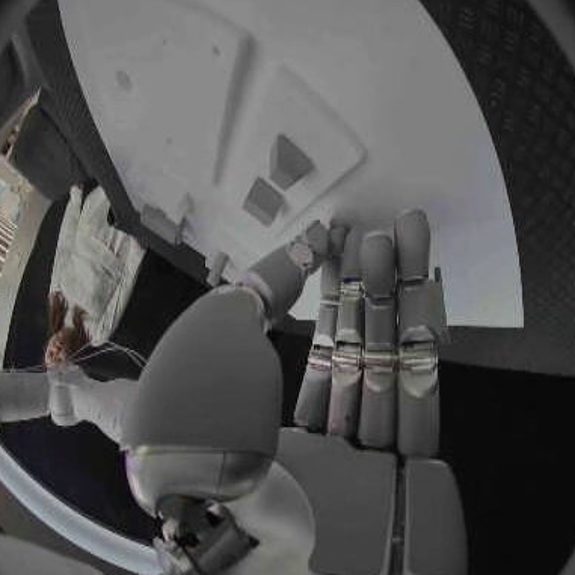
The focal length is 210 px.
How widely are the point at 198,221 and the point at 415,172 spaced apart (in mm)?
238

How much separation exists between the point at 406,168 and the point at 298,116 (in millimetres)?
56

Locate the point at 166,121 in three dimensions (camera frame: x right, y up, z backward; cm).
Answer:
(-8.1, 9.3, -11.0)

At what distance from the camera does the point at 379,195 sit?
0.355 feet

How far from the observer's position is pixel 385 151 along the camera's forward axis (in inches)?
3.37

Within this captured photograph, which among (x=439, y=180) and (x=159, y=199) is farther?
(x=159, y=199)

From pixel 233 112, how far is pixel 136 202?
29.0 cm

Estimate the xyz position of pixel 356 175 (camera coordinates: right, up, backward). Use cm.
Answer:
(3.8, 5.1, -10.5)

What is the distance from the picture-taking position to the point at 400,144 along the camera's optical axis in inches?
3.10

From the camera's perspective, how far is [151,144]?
0.457 ft

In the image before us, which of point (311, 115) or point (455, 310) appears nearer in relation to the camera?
point (311, 115)

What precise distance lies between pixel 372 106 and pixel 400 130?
0.050ft

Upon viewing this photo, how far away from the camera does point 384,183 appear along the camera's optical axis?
0.329ft

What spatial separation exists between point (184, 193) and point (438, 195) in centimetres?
21.6

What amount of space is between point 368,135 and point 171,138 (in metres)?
0.132

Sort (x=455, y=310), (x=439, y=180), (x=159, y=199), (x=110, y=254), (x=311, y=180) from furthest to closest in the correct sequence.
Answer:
(x=110, y=254)
(x=159, y=199)
(x=455, y=310)
(x=311, y=180)
(x=439, y=180)

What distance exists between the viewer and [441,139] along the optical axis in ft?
0.216

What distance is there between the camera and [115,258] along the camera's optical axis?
2.682ft

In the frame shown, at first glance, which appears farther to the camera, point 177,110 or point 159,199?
point 159,199

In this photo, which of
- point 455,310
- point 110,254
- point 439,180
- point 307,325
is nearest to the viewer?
point 439,180

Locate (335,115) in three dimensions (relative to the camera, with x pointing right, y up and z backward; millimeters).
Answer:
(22, 65, -83)

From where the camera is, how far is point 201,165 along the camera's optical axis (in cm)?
13.9

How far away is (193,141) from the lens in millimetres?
119
